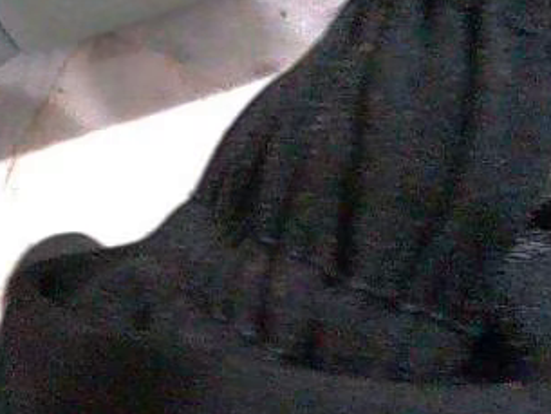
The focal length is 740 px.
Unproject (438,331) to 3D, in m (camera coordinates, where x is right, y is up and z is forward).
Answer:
(0.014, -0.011, 0.065)

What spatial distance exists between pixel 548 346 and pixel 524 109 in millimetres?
20

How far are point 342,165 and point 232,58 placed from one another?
82.7cm

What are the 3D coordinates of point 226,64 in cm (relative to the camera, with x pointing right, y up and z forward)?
(-6.0, 16.8, 86.8)

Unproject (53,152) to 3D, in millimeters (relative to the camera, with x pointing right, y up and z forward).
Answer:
(-262, 64, 836)

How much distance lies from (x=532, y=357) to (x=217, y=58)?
0.833m

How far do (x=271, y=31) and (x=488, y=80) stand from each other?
84.1 cm

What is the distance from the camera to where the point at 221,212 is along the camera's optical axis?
0.068 metres

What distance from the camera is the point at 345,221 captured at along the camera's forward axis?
64 mm

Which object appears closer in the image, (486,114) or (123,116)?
(486,114)

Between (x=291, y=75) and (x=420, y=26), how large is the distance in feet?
0.039

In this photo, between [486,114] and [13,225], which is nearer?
[486,114]

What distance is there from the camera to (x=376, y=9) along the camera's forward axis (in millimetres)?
67

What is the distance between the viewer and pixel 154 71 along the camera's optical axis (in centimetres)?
86.6

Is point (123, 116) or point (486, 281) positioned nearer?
point (486, 281)

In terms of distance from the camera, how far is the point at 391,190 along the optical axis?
6.3 centimetres

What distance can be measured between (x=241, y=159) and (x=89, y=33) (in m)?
0.790

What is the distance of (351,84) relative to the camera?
65 millimetres

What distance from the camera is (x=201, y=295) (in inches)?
2.53

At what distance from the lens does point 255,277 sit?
0.211ft

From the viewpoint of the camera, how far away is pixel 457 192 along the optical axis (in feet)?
0.207
